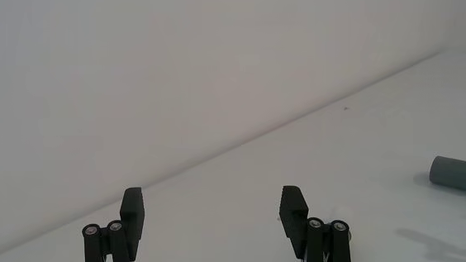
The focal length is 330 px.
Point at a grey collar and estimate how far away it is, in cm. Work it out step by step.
Position in the image: (449, 173)
Opposite edges: (446, 187), (452, 158)
Apparent size = √((452 - 446)² + (187 - 158)²) = 30 px
Actual size ≈ 3.1 cm
Distance = focal length · actual size / apparent size = 330 · 3.1 / 30 = 34.1 cm
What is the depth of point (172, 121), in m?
0.44
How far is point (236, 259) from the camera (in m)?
0.34
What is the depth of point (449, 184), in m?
0.34
